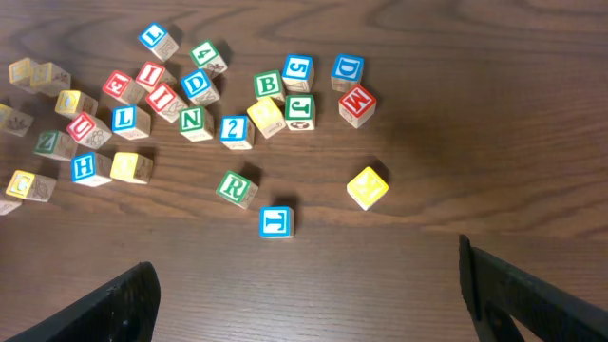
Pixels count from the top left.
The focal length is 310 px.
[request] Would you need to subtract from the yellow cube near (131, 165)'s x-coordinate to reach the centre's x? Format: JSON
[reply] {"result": "no"}
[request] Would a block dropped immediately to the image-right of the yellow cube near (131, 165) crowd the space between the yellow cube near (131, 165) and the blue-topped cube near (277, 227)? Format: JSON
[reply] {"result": "yes"}
